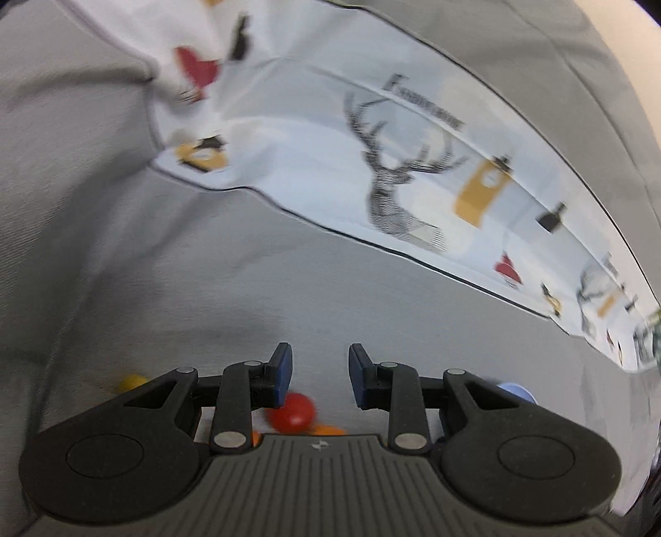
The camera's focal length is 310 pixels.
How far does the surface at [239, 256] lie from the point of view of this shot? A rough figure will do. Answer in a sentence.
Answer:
From the viewpoint of this photo, the surface at [239, 256] is 25 centimetres away.
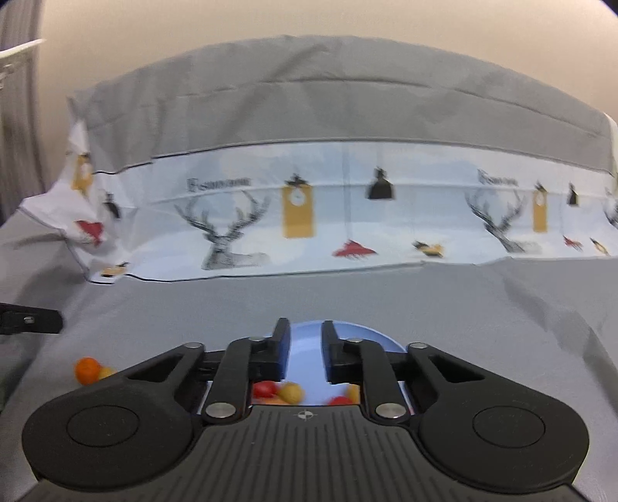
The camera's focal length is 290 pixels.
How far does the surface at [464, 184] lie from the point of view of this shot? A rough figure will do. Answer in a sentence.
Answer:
From the viewpoint of this photo, the surface at [464, 184] is 55 centimetres away.
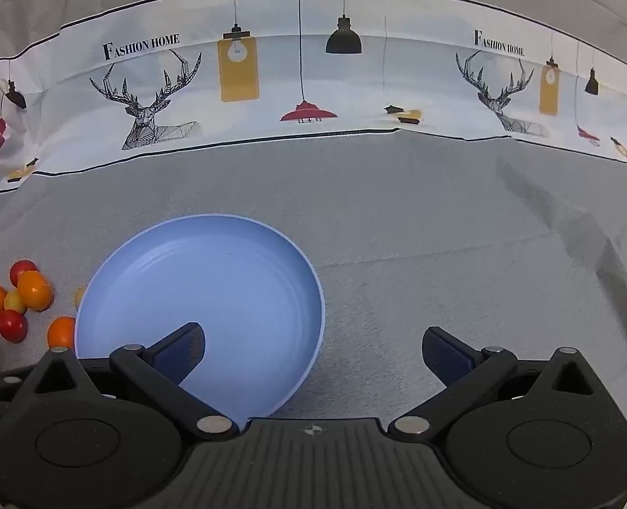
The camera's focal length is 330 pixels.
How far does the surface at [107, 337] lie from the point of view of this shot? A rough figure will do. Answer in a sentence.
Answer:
From the viewpoint of this photo, the surface at [107, 337] is 23 centimetres away.
